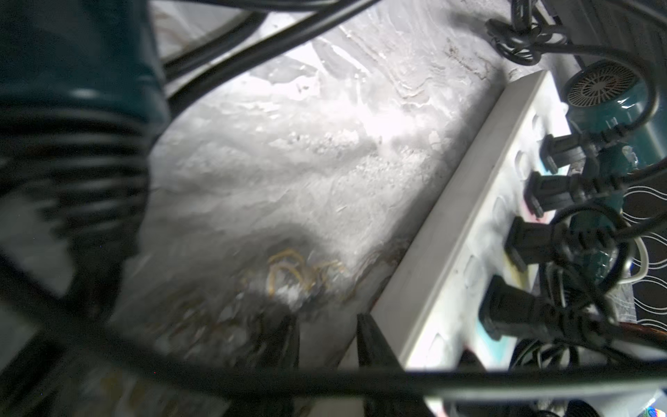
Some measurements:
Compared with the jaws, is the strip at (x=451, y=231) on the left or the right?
Easy: right.
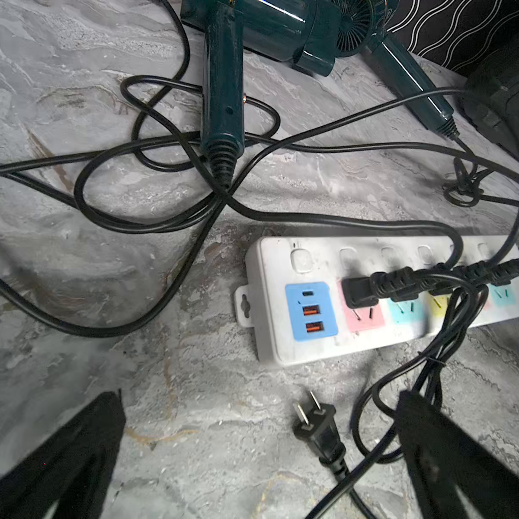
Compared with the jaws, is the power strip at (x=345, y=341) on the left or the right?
Easy: right.
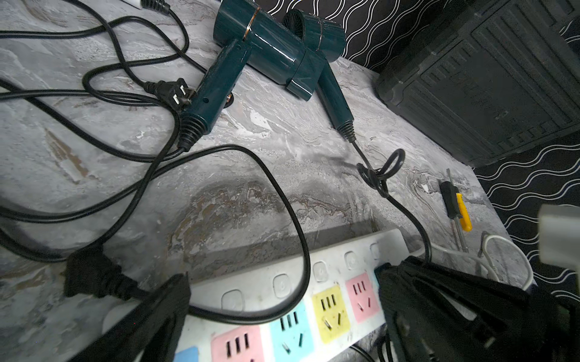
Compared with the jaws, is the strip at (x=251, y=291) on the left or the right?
Easy: left.
